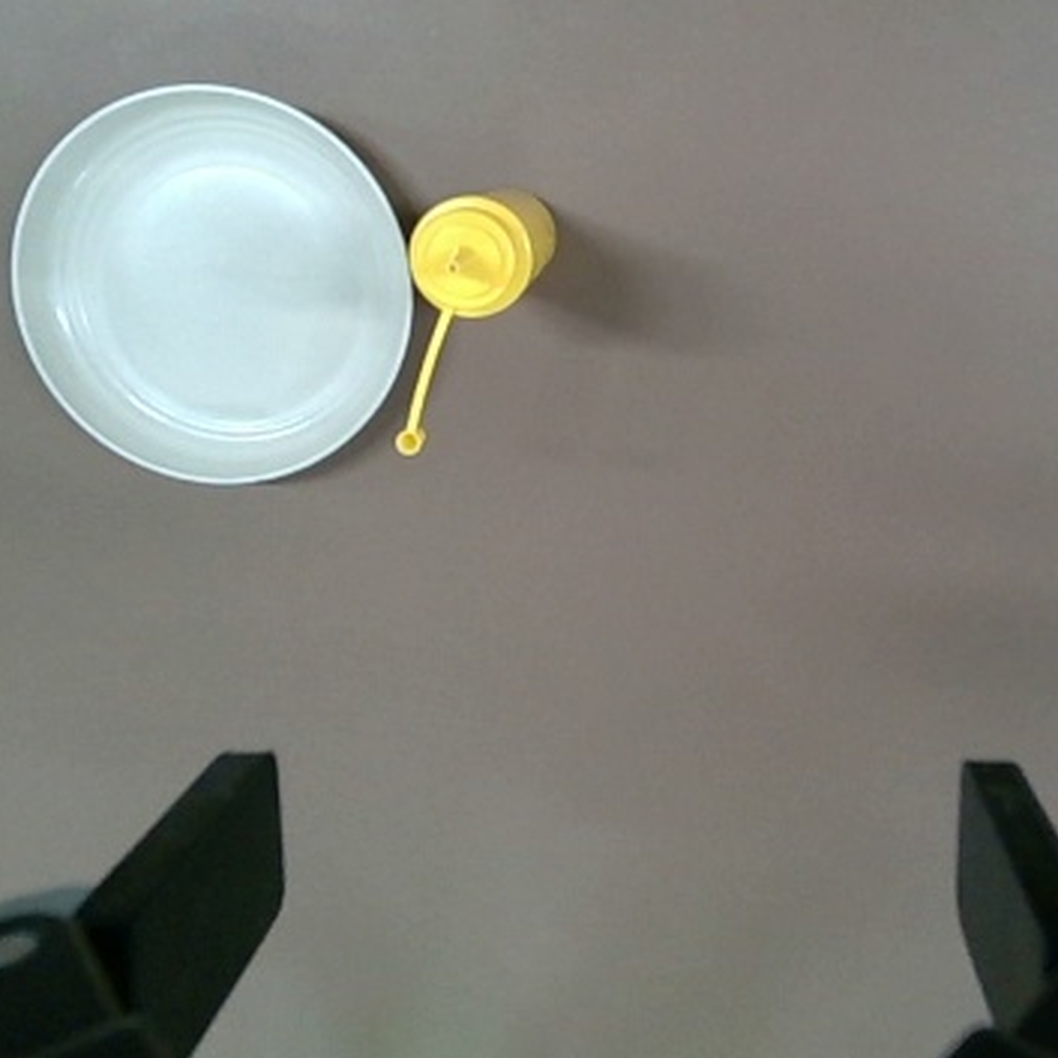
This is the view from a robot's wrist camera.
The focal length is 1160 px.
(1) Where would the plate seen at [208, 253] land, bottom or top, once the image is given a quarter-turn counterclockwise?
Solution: bottom
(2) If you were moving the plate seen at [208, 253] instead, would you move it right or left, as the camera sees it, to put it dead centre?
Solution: right
